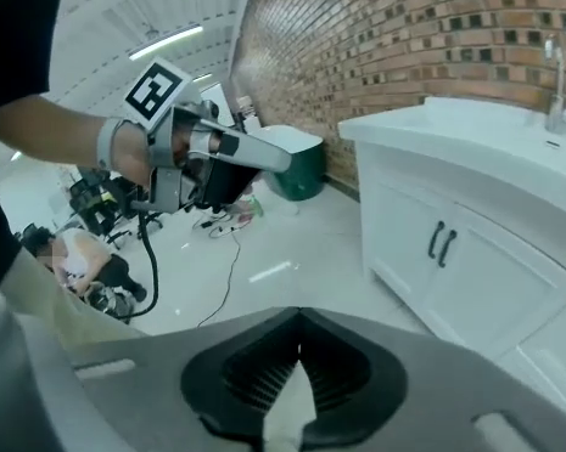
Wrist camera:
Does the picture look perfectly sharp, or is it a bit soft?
It looks a bit soft and hazy, with the edges of things slightly blurred.
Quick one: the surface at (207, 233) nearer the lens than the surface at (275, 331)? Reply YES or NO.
NO
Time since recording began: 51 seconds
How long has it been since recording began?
51 seconds
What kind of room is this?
It is a bright indoor room with a brick-patterned wall, a shiny pale floor and a white sink cabinet.
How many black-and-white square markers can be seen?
One
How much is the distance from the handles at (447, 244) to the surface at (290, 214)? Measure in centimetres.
135.2
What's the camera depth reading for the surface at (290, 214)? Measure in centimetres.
164.5
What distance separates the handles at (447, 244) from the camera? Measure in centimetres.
34.0
